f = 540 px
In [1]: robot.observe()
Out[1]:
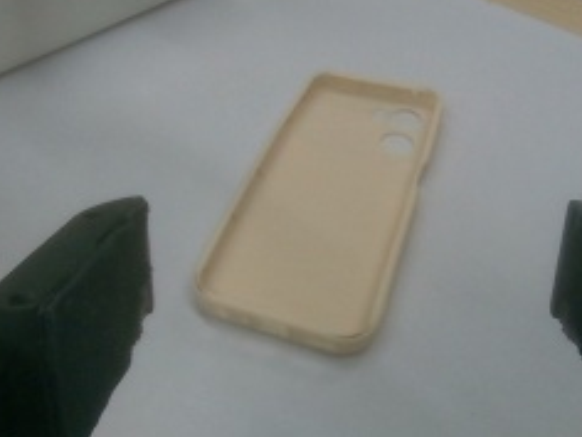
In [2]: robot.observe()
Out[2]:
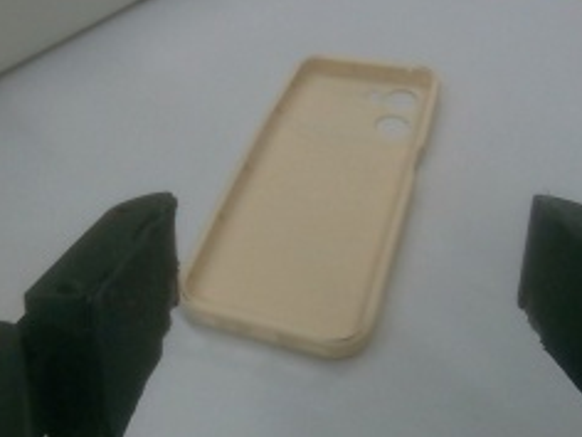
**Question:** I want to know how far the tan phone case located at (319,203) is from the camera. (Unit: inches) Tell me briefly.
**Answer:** 9.8 inches.

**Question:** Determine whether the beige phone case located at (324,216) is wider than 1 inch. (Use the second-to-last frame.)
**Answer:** Yes.

